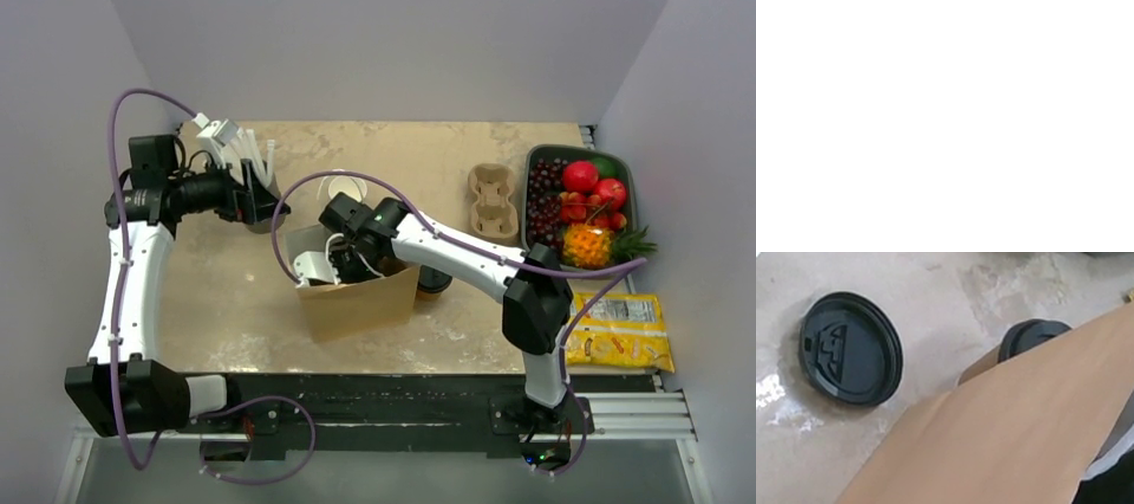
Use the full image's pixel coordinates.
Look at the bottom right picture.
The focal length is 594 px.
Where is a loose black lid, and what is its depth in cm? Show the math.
Location: (850, 348)
Endpoints: (850, 293), (850, 404)
Apparent span = 404 − 293 = 111 px
Real span ≈ 8.9 cm
Distance from the camera = focal length × real span ÷ apparent span = 594 × 8.9 ÷ 111 = 47.6 cm
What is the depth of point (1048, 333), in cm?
45.9
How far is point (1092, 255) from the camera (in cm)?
67.2
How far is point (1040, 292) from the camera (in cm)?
61.5
